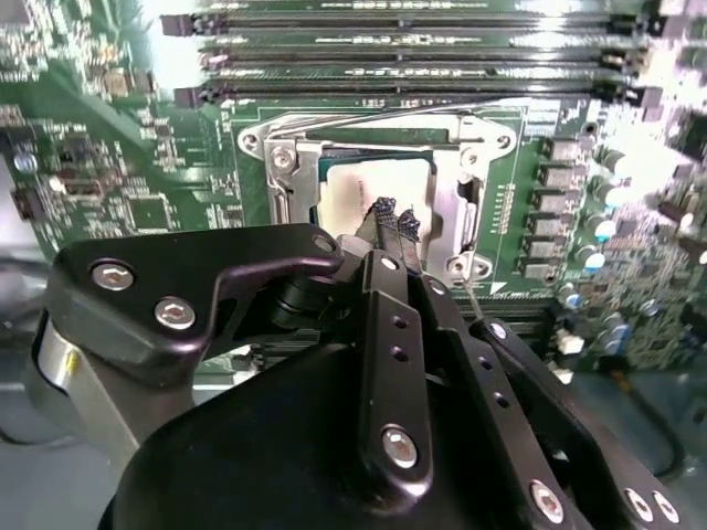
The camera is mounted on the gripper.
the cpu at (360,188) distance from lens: 0.164 meters
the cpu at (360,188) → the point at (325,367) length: 0.095 meters
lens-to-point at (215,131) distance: 0.162 meters
